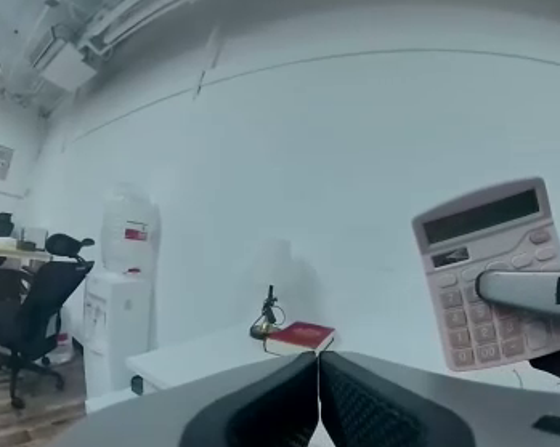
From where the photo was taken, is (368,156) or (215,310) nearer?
(368,156)

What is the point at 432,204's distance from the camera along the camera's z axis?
32.92 inches

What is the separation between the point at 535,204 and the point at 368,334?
2.797ft

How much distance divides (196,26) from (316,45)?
1.389 m

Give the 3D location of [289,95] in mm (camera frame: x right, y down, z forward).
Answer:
(40, -691, 1229)

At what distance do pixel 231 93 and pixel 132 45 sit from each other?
90.55 inches

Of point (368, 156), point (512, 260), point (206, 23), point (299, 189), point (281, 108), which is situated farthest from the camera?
point (206, 23)

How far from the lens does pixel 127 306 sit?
121.0 centimetres

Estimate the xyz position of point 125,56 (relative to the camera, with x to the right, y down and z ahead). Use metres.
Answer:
(-1.890, -2.009, 2.417)

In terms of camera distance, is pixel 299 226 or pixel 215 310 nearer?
pixel 299 226

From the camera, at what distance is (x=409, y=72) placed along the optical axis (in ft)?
3.194

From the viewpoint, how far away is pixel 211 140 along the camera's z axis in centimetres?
140.3

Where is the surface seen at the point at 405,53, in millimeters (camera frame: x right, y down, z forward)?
(609, -884, 1002)

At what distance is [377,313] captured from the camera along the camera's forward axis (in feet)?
2.778

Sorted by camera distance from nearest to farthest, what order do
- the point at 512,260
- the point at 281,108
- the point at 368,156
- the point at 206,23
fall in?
the point at 512,260
the point at 368,156
the point at 281,108
the point at 206,23

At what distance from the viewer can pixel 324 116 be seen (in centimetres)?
111.3

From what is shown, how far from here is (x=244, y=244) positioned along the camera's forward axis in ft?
3.802

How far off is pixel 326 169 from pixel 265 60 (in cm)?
89.3

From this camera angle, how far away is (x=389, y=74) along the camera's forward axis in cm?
101.7

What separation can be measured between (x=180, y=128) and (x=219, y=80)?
40.9 centimetres

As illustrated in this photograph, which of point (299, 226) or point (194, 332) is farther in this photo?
point (194, 332)

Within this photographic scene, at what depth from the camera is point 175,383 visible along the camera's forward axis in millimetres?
473

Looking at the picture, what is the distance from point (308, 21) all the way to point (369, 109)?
34.39 inches
